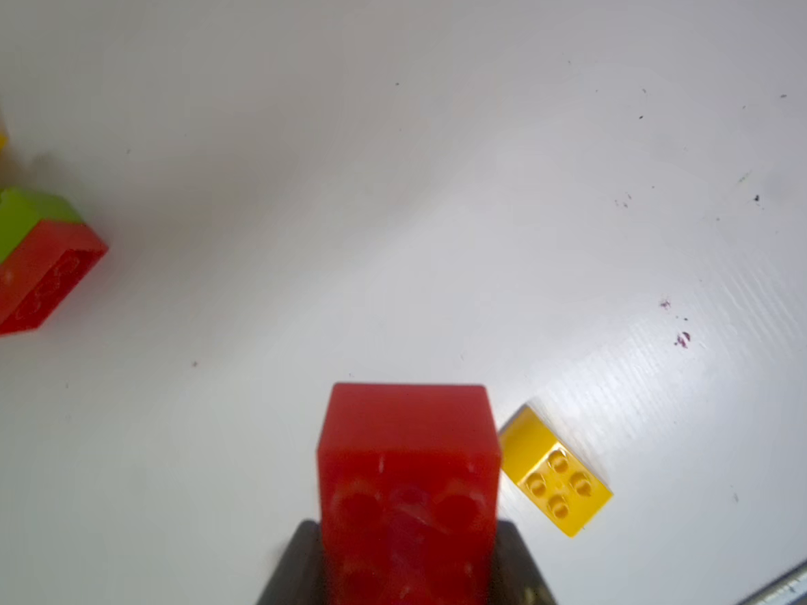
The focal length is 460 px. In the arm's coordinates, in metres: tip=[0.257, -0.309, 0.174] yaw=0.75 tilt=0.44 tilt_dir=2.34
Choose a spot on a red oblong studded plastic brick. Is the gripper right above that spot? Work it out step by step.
Red oblong studded plastic brick: at (407, 446)
Spot straight below the gripper: (407, 545)
Error right in the picture ≈ 0.000 m
Error up in the picture ≈ 0.026 m
Picture right, in the arm's axes = (cos(yaw), sin(yaw)) = (cos(0.75), sin(0.75)) = (0.732, 0.682)
Picture up, in the arm's axes = (-sin(yaw), cos(yaw)) = (-0.682, 0.732)
Move = error right × picture right + error up × picture up = 0.000 × (0.732, 0.682) + 0.026 × (-0.682, 0.732) = (-0.018, 0.019) m
New position = tip + move = (0.257, -0.309) + (-0.018, 0.019) = (0.239, -0.290) m
Distance to move = √((-0.018)² + 0.019²) = 0.026 m
Lined up (within 0.02 m)? 0.026 ≥ 0.02, so no
